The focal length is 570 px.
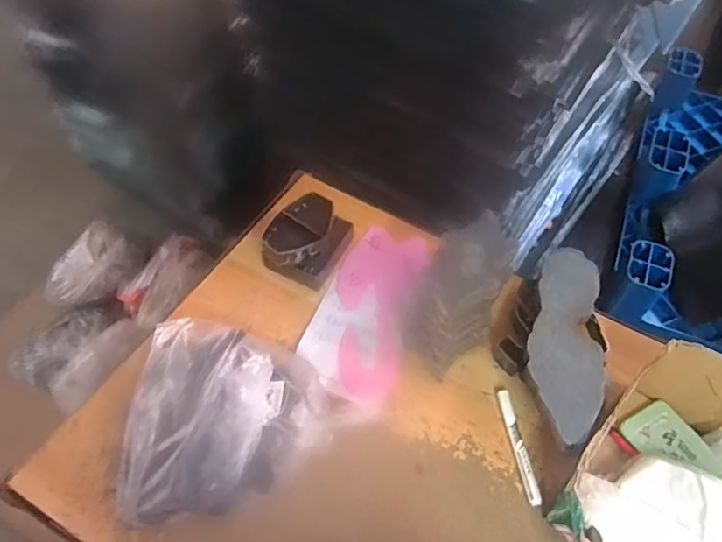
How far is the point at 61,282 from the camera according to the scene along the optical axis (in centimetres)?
164.4

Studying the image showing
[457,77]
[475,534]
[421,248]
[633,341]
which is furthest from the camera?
[457,77]

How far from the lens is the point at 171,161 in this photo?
1513mm

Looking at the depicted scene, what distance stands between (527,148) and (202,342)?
0.55 meters

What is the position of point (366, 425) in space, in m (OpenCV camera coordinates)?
(0.007, 0.193, 0.703)

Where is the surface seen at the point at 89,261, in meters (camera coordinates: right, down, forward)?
(-0.753, -0.025, 1.628)

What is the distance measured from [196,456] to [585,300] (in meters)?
0.53

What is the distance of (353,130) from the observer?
1307mm

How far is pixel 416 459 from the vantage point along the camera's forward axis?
0.70m

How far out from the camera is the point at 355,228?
91.1 cm

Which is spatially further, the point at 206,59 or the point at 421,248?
the point at 206,59

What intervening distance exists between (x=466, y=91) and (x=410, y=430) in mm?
776

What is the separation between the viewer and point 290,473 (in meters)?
0.67

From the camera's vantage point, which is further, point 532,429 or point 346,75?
point 346,75

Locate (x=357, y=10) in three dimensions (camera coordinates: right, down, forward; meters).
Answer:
(-0.005, -0.514, 1.144)

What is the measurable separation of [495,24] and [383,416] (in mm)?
787

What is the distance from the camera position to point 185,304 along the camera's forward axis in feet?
2.72

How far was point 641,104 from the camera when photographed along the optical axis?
1555 millimetres

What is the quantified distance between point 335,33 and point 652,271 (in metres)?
0.80

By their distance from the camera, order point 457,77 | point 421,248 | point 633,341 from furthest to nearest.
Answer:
1. point 457,77
2. point 421,248
3. point 633,341

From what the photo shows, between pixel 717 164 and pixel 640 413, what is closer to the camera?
pixel 640 413

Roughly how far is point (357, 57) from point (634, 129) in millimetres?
843

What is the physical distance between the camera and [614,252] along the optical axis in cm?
130.4
